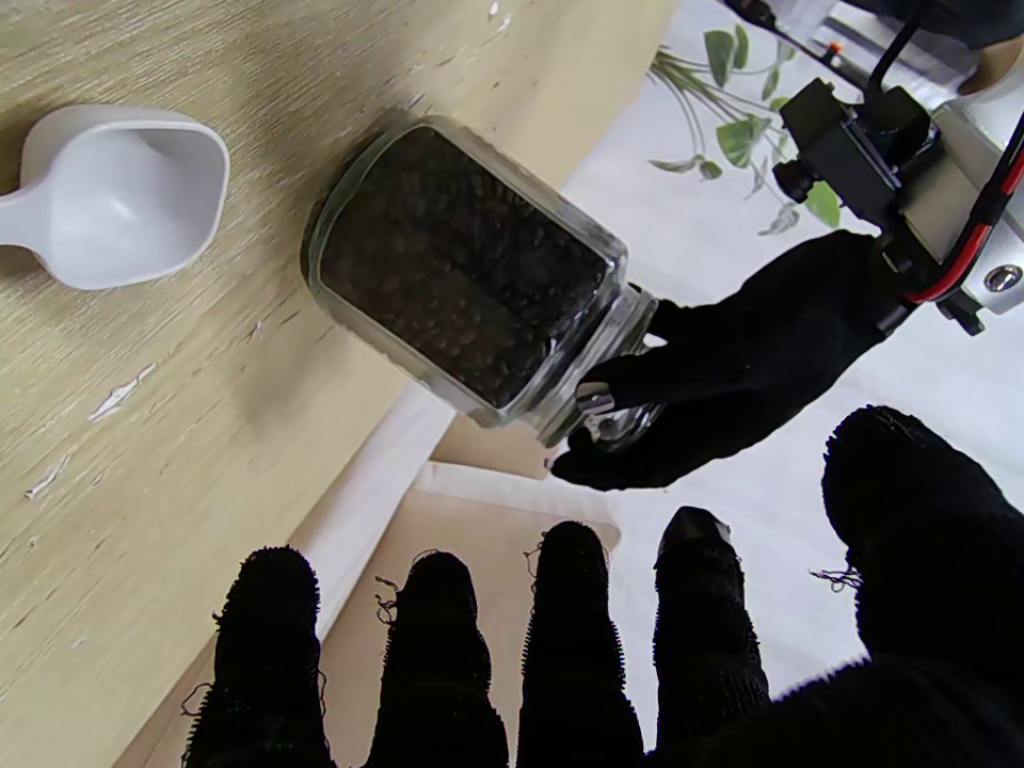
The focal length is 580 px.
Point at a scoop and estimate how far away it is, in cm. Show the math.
Pixel: (102, 196)
Edge pixels: (59, 109), (59, 281)
Size in the image = 281 - 109 = 172 px
Real size ≈ 3.7 cm
Distance from the camera = focal length * real size / size in the image = 580 * 3.7 / 172 = 12.5 cm
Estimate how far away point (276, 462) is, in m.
0.392
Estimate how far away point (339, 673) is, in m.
0.505
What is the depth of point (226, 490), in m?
0.345
